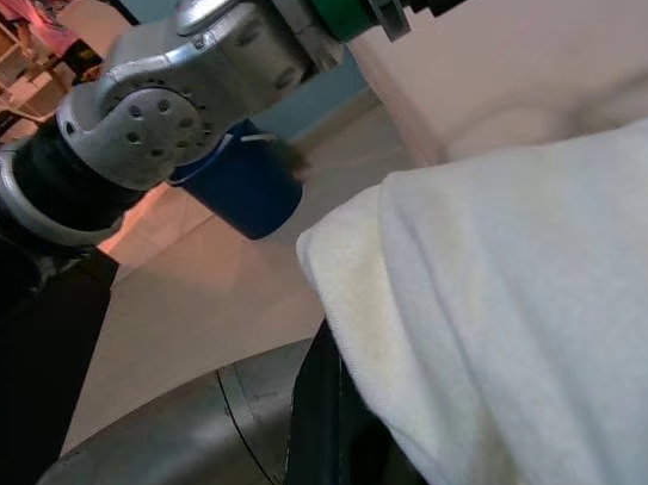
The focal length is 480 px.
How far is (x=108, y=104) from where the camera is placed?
0.694ft

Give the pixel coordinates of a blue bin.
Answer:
(245, 184)

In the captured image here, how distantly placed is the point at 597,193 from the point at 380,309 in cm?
3.3

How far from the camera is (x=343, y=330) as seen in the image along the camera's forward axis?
0.229 feet

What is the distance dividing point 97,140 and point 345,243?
18.7cm

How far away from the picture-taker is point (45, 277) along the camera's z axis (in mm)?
269

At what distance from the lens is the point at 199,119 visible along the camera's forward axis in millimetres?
219

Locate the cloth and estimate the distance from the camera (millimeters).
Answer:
(554,334), 57 millimeters

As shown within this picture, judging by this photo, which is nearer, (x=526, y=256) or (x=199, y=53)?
(x=526, y=256)

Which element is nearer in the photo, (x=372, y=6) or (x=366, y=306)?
(x=366, y=306)

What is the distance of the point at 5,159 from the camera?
24.0 centimetres

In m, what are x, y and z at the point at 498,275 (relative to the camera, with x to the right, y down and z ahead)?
(0.022, 0.004, 0.061)

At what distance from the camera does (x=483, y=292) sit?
0.198 ft

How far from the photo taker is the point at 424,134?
17.85 inches

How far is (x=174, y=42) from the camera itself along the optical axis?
0.645ft

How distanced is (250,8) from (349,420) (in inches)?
6.68

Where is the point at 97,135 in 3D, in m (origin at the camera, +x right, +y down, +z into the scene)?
(-0.103, -0.049, 0.219)

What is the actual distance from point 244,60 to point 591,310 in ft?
0.575

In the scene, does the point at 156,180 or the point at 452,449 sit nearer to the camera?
the point at 452,449
